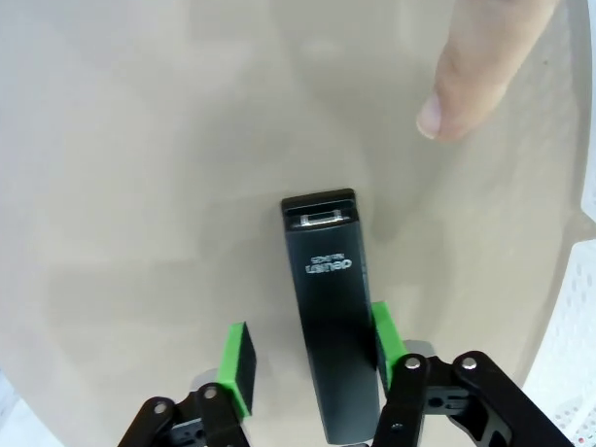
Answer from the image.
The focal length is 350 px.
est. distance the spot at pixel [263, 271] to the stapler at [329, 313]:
0.038 metres
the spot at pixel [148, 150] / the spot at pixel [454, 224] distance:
0.144 metres
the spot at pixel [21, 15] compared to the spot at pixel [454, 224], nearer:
The spot at pixel [21, 15]
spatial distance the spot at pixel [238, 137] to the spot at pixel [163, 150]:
0.030 metres
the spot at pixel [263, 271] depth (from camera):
0.157 metres
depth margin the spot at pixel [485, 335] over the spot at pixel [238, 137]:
0.065 metres
